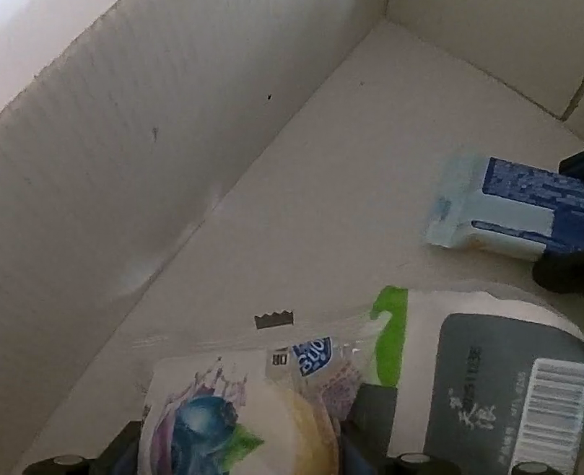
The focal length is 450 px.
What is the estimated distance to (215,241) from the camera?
0.177m

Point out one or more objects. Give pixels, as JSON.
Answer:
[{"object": "clear snack bag", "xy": [240, 474]}, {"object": "white-and-grey pack", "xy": [507, 395]}, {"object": "white box", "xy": [117, 128]}]

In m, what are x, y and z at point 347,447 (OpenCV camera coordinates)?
(0.015, 0.054, 0.108)

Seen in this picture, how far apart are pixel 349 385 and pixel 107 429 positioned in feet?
0.294

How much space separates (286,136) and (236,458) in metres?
0.137

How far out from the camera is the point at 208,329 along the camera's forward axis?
16.1 cm

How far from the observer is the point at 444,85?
211mm

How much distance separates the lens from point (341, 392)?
0.123 m

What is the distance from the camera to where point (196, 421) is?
10.9cm

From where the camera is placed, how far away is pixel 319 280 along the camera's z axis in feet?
0.556

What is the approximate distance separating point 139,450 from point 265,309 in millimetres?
73

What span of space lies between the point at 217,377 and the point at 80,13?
7.07 inches

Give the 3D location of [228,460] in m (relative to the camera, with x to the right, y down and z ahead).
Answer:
(-0.015, 0.056, 0.103)

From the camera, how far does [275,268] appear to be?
172 mm

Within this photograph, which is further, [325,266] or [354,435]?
[325,266]

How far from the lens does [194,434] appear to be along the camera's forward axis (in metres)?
0.107

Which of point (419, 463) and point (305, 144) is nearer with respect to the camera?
point (419, 463)
